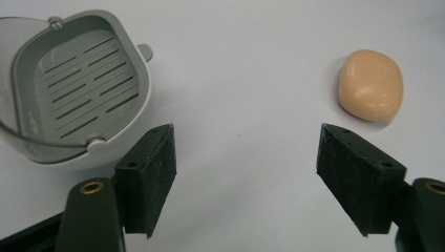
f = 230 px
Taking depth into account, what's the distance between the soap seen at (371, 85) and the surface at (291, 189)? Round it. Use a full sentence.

A straight line from the soap seen at (371, 85) to the surface at (291, 189) would be 0.12 meters long.

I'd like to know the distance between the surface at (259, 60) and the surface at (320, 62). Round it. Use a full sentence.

The distance from the surface at (259, 60) to the surface at (320, 62) is 0.07 meters.

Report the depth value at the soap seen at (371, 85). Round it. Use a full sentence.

The camera is separated from the soap seen at (371, 85) by 0.20 meters.

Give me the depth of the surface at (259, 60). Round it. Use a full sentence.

Measured from the camera, the surface at (259, 60) is 0.24 meters away.

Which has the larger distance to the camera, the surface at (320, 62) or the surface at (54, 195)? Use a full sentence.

Given the surface at (320, 62) and the surface at (54, 195), the farther one from the lens is the surface at (320, 62).

